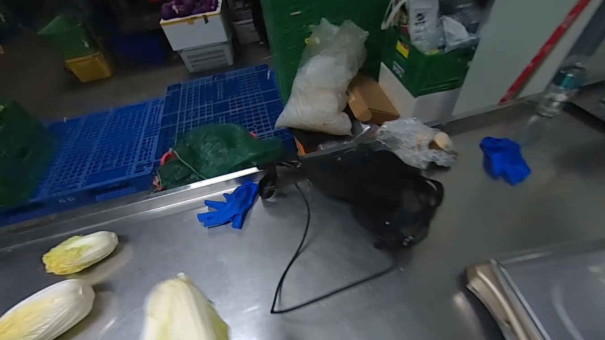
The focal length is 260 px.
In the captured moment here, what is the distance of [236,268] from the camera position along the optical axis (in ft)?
1.916

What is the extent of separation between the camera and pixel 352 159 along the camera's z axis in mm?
641

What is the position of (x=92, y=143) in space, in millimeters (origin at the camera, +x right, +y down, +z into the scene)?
(-1610, -207, 2010)

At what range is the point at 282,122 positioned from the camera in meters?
1.382

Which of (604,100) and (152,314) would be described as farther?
(604,100)

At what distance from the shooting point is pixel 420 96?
1.161m

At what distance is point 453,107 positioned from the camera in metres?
1.140

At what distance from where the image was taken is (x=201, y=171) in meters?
1.286

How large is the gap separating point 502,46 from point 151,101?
7.775 ft

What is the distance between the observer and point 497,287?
0.453 meters

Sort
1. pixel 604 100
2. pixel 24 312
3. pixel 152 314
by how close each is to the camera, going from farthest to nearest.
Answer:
pixel 604 100 → pixel 24 312 → pixel 152 314

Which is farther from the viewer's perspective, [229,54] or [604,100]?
[229,54]

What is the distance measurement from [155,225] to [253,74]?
5.624 feet

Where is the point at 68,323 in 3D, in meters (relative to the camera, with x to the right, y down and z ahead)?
(-0.439, 0.288, 0.492)

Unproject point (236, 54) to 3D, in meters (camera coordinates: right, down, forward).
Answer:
(-0.660, -1.156, 2.607)

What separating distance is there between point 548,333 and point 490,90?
0.891m

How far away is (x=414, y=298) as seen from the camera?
1.729 feet

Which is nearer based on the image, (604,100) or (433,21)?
(604,100)

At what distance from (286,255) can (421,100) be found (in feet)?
3.144

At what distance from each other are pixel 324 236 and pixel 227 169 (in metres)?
0.710

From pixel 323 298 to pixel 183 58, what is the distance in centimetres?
263.4

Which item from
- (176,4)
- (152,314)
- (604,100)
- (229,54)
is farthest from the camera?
(229,54)

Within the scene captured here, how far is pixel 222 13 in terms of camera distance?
90.86 inches
